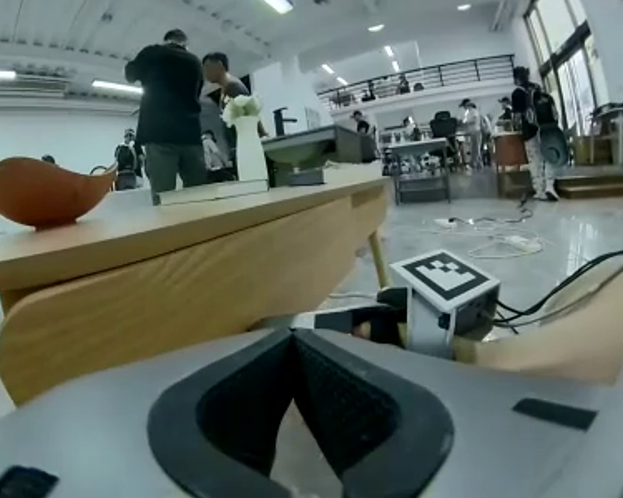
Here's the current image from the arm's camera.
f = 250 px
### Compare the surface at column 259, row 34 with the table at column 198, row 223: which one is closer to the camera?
the table at column 198, row 223

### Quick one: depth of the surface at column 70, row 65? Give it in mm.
2002mm

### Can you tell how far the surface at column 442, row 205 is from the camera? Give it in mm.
2752mm

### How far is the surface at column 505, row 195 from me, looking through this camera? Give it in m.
2.647m

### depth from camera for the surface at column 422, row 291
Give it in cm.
16.9cm

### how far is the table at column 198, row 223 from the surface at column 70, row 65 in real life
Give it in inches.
178.9in

